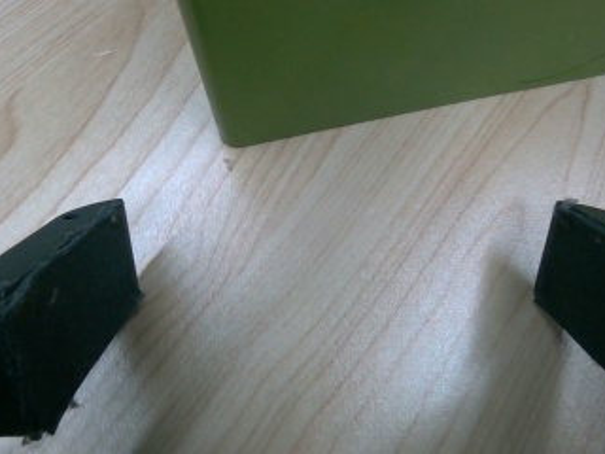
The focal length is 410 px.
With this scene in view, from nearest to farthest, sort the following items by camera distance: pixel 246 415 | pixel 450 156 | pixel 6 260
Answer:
pixel 6 260, pixel 246 415, pixel 450 156

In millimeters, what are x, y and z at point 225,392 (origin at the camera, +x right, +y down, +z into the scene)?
(-17, 36, 90)

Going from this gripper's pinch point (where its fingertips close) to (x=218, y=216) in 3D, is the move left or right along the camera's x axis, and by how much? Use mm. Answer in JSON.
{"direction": "left", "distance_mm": 33}

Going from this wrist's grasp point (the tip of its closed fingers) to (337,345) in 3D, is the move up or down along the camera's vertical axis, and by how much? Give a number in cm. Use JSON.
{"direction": "down", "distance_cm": 2.5}

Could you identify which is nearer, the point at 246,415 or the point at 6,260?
the point at 6,260

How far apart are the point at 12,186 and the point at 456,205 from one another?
11.8 cm

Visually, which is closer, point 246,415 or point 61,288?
point 61,288

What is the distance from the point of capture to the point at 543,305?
0.10 meters

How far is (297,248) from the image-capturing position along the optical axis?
10.3 cm

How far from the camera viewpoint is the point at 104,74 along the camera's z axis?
4.84 inches

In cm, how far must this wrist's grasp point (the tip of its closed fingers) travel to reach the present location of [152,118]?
6.3

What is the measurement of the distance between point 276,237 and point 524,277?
62 mm

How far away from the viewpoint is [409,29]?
89 millimetres

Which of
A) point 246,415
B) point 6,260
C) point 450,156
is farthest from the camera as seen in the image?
point 450,156

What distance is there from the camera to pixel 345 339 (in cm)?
9.4

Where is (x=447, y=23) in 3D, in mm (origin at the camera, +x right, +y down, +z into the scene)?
(32, -45, 91)

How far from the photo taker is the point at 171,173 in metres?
0.11

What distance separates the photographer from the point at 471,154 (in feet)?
0.37

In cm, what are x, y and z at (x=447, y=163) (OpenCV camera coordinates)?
(4.0, -1.7, 11.2)

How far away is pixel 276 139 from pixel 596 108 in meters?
0.10

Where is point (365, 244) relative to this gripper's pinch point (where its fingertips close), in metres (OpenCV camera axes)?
(0.005, 0.002, -0.008)

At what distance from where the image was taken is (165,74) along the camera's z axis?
123 millimetres

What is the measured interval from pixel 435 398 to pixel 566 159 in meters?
0.08

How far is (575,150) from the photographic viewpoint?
11.4cm

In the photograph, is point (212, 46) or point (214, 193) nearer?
point (212, 46)

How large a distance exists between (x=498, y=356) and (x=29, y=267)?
0.308 feet
